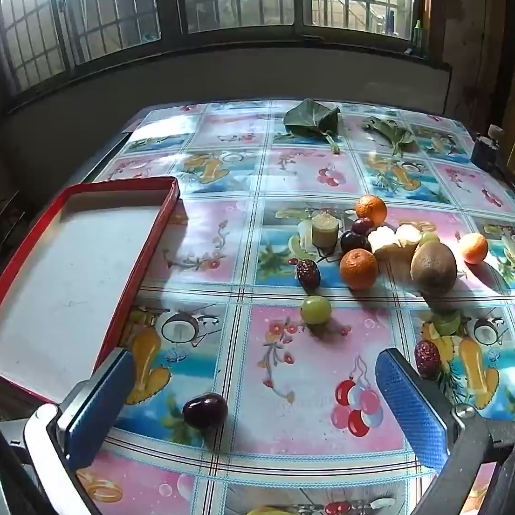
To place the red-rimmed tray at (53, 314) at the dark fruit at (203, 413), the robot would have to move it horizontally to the right in the image.
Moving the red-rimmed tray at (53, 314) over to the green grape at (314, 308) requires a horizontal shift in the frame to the right.
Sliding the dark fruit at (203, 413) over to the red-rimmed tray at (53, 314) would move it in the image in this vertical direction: up.
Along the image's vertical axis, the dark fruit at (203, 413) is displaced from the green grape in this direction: down.
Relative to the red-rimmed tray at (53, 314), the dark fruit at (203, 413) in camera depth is closer.
